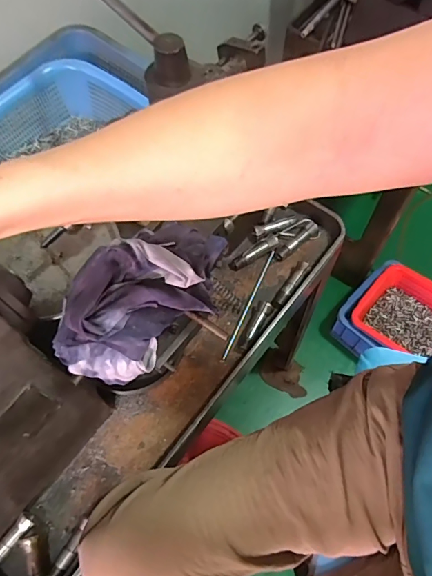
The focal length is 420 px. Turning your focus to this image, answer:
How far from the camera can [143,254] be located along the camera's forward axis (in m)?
0.364

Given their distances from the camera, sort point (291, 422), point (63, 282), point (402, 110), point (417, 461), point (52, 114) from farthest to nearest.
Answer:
1. point (52, 114)
2. point (63, 282)
3. point (291, 422)
4. point (417, 461)
5. point (402, 110)

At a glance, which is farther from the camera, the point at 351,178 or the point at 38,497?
the point at 38,497

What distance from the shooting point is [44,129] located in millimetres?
709

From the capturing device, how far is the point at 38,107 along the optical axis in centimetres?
68.2

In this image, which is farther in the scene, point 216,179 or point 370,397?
point 370,397

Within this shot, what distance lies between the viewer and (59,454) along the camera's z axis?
0.501m

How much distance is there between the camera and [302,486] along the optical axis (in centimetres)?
35.8

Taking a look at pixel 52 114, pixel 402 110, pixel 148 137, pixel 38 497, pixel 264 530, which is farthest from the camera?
pixel 52 114

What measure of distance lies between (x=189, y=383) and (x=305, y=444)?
226mm

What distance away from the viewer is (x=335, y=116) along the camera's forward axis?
0.690 feet

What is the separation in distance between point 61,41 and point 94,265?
0.476m

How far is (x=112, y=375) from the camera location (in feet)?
1.246

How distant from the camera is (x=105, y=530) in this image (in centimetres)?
37.8

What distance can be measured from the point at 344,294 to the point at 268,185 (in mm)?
1186

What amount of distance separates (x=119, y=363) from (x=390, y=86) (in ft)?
0.940

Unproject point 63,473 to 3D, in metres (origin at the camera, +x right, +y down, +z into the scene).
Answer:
(-0.194, 0.239, 0.523)

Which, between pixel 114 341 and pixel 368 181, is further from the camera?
pixel 114 341

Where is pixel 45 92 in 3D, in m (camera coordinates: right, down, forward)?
(-0.254, -0.291, 0.676)

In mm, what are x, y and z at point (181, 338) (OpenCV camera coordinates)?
(-33, 51, 410)

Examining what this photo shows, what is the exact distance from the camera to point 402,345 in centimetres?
114.8

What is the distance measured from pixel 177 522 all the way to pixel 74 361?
0.171 meters

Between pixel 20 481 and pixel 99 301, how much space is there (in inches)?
10.28
